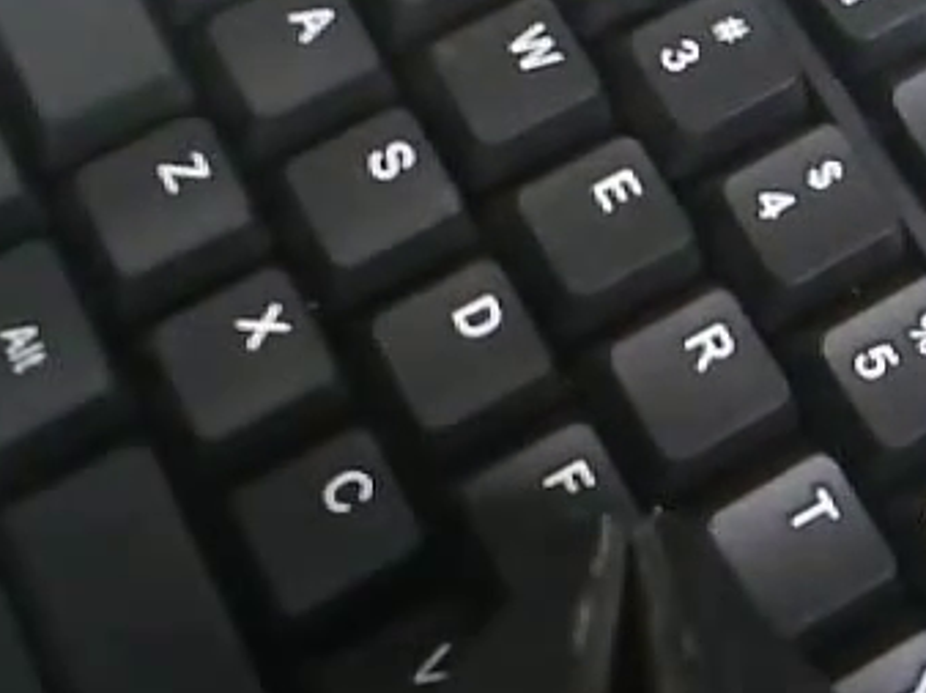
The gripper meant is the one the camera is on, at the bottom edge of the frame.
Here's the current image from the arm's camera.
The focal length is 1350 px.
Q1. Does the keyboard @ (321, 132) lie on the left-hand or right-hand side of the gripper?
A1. left

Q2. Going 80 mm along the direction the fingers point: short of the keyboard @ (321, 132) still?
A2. no

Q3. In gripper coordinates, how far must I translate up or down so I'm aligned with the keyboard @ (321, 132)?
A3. 42 mm up

